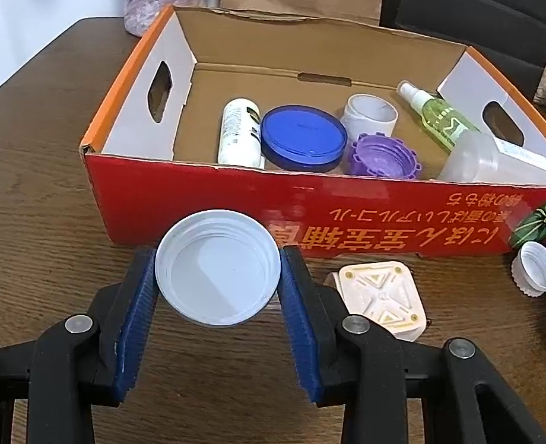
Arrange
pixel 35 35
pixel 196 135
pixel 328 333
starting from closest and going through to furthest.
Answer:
pixel 328 333 < pixel 196 135 < pixel 35 35

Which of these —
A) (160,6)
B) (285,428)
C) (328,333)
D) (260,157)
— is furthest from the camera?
(160,6)

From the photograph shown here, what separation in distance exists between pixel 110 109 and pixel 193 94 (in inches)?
5.97

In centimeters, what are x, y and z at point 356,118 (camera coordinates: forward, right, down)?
(27.4, 6.7, -7.8)

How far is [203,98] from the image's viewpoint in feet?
0.989

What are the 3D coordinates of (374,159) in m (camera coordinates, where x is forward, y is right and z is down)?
(0.247, 0.071, -0.041)

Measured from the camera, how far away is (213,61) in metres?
0.333

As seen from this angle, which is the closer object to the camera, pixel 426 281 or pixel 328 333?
pixel 328 333

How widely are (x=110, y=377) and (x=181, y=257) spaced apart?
0.168ft

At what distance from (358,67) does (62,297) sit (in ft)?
1.096

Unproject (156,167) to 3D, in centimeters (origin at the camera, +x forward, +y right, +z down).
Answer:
(14.7, -4.9, -2.3)

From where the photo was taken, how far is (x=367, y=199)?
16.9cm

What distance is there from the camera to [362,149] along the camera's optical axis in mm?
249

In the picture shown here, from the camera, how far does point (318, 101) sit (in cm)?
32.5

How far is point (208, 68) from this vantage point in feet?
1.099

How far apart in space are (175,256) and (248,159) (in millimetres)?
126

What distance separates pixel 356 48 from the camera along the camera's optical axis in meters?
0.330

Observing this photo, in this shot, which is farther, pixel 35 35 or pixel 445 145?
pixel 35 35

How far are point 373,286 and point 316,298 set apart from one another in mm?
85

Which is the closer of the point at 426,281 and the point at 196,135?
the point at 426,281

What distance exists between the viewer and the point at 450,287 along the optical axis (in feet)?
0.689

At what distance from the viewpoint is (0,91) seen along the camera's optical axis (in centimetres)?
28.0

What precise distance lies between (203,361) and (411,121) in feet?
0.930
